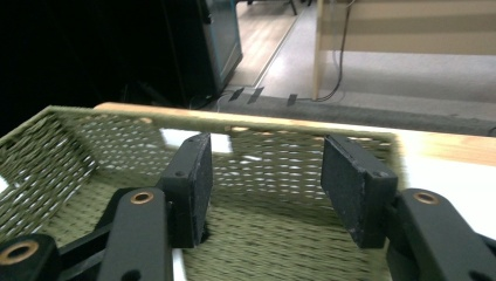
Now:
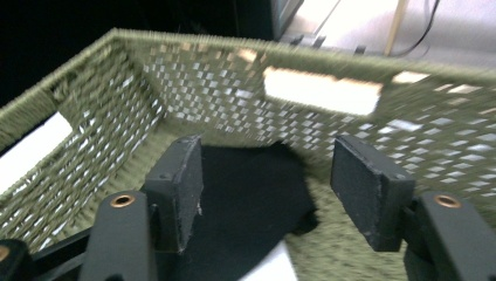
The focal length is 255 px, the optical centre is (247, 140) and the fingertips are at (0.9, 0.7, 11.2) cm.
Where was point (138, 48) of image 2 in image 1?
[69, 118]
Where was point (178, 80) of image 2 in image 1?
[103, 139]
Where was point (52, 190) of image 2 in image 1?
out of view
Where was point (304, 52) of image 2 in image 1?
[179, 116]
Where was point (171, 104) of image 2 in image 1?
[101, 158]
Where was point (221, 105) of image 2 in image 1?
[139, 156]
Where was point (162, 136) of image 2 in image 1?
[93, 185]
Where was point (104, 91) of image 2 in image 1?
[39, 152]
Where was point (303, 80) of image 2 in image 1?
[185, 133]
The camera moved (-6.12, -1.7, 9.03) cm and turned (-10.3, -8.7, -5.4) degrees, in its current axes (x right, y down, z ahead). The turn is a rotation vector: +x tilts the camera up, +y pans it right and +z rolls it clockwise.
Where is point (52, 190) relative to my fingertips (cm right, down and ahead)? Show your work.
Match in image 1: out of view, so can't triangulate
Depth by eye ≈ 21.5 cm
Right of the camera ≈ -16.7 cm
Down from the camera ≈ 4.3 cm
From the fingertips = (right, down, depth) - fingertips = (-16.7, 4.3, 21.5) - (0.9, 0.7, 11.2) = (-17.6, 3.6, 10.3) cm
Would the fingertips close on that exact spot? no
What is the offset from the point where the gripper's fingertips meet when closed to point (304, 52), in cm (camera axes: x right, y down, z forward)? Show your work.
Match in image 1: (179, 116)
Lens distortion: small
Without the rotation = (179, 116) rotated by (10.3, 8.7, 5.4) degrees = (222, 65)
Disparity in x = 222 - 304 = -82 px
Pixels from centre = 222 - 247 = -25 px
Depth = (focal length × move right - pixels from centre × move ahead) / disparity = (255 × (-6.12) - (-25) × 9.03) / (-82) = (-1560.6 - (-225.75)) / (-82) = -1334.85 / (-82) = 16.3 cm
Right of the camera = (x - centre x) × depth / focal length = (304 - 247) × 16.3 / 255 = 3.6 cm
Down from the camera = (y - centre y) × depth / focal length = (52 - 140) × 16.3 / 255 = -5.6 cm
From the fingertips = (right, down, depth) - fingertips = (3.6, -5.6, 16.3) - (0.9, 0.7, 11.2) = (2.7, -6.3, 5.1) cm
Would the fingertips close on that exact spot? no
